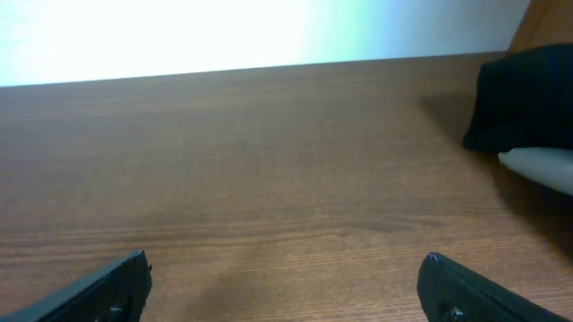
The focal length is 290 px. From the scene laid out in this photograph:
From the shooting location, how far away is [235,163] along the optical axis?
36.8 centimetres

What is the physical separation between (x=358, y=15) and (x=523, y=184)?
397 mm

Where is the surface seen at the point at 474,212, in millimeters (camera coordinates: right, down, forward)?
(194, 54, 294)

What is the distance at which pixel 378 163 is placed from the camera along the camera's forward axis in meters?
0.357

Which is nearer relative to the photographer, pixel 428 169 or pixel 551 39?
pixel 428 169

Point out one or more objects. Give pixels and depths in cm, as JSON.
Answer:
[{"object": "grey strip", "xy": [542, 165], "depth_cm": 29.1}]

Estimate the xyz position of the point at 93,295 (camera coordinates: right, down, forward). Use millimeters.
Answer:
(-45, 32, 67)

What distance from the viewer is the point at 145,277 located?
0.093 m

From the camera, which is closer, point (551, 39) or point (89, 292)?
point (89, 292)

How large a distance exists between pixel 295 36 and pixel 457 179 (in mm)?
393

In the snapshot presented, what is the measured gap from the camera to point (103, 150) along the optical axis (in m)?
0.398

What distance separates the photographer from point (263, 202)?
1.034 feet

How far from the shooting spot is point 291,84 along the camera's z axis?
532 millimetres

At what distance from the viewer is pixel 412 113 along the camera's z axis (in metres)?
0.443

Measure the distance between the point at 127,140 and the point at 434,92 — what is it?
0.494 m

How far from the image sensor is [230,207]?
0.312 m

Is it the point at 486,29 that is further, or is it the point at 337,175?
the point at 486,29

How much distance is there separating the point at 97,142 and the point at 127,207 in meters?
0.156
